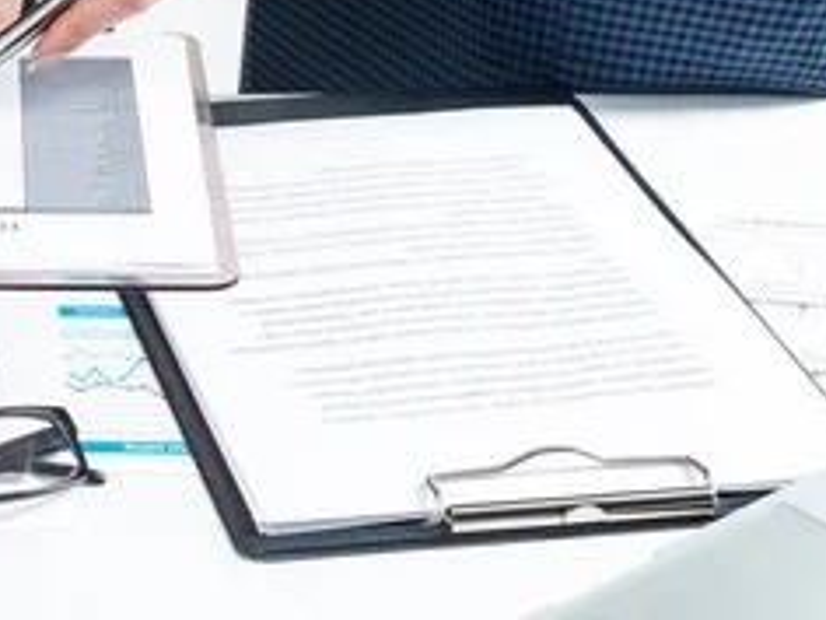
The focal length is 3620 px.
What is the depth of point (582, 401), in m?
1.191
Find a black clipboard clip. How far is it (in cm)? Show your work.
Location: (572, 506)
Edges: (425, 495), (715, 488)
Apparent size = sqrt((715 - 425)^2 + (495 - 488)^2) = 290 px
Physical size: about 9.2 cm
Depth = focal length * physical size / apparent size = 3620 * 9.2 / 290 = 114.8 cm
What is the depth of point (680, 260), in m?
1.268
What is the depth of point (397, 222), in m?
1.287
